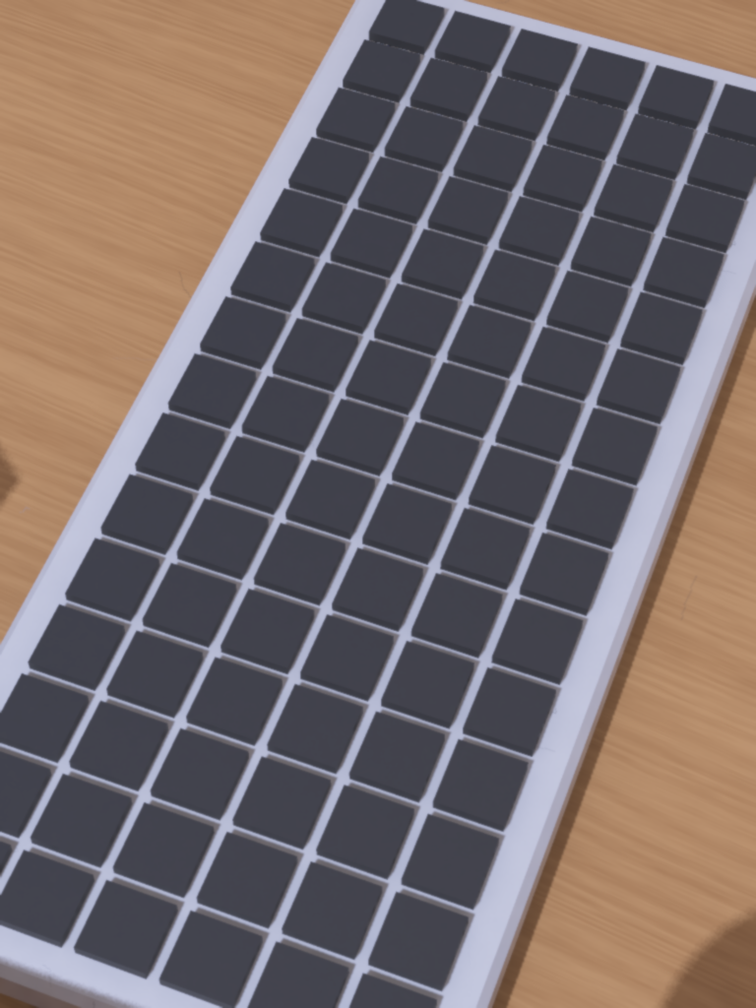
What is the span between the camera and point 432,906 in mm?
459

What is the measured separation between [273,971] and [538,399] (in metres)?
0.156

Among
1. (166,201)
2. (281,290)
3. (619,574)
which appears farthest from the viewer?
(166,201)

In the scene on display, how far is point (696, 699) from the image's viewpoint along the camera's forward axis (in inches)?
19.88

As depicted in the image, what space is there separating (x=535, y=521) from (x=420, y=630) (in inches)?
1.62

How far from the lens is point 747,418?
1.801 feet

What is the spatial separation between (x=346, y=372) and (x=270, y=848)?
12.8 cm

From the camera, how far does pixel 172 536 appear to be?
1.676ft

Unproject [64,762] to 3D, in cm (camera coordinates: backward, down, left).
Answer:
(-48.0, 5.6, 6.8)

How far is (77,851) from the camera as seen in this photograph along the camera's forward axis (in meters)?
0.465

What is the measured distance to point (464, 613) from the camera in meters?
0.498

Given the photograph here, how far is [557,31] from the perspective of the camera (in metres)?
0.604

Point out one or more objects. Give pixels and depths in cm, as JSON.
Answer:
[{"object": "keyboard", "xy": [376, 529], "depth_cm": 51.0}]

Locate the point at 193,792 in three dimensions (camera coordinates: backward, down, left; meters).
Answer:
(-0.473, 0.061, 0.039)

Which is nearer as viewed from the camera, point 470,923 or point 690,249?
point 470,923

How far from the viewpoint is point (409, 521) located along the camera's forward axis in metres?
0.512

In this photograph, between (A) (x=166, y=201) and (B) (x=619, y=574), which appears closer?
(B) (x=619, y=574)

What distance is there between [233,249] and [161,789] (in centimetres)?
15.3
